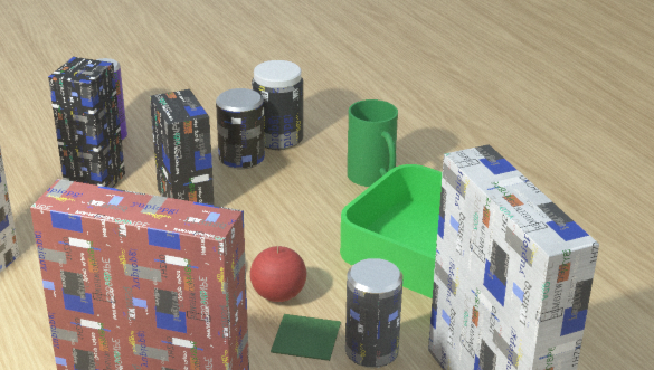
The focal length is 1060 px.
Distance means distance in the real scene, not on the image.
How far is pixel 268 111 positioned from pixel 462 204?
0.608 metres

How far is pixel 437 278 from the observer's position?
4.071ft

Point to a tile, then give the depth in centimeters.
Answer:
[305,337], 132.6 centimeters

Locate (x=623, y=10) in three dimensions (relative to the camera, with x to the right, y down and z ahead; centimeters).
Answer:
(63.0, -37.1, 224.5)

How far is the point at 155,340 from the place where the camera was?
1111 millimetres

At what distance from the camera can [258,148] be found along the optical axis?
1.666 m

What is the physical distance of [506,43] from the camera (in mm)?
2097

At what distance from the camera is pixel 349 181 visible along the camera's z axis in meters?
1.646

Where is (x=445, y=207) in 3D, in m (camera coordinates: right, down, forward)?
(0.133, 0.025, 1.183)

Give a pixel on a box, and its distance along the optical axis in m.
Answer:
(148, 304), 1.087 m

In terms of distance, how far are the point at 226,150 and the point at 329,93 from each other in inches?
12.31

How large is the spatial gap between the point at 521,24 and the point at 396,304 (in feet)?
3.604

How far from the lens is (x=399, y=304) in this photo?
1248mm

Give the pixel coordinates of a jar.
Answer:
[281,103]

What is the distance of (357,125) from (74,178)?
0.434 m

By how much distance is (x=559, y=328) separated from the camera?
105.7 centimetres

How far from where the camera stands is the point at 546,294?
102.3cm
